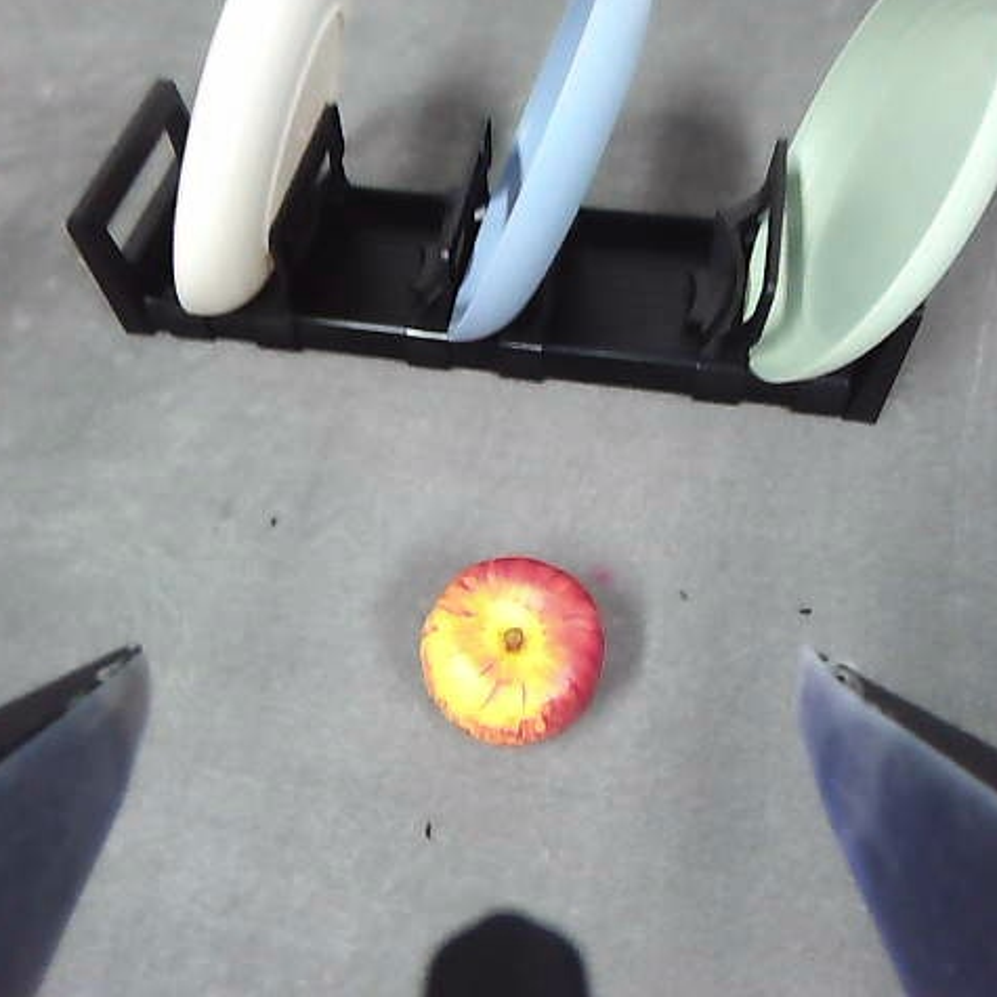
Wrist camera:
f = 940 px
Looking down the gripper's axis, the fingertips are behind the pale green plate at column 899, row 166 by thirty-four centimetres.
To line the gripper up with the yellow plate at column 252, row 137, it should move ten centimetres to the left and seven centimetres up.
Along the tool axis, the blue plate at column 553, row 160 sits beyond the tool tip by twenty-six centimetres.
The lateral move that lines the hand up with the pale green plate at column 899, row 166 is eighteen centimetres to the right.
From the hand's current position, the black plate rack at column 523, row 362 is to the right.
The lateral move that lines the hand up with the blue plate at column 553, row 160 is two centimetres to the right.
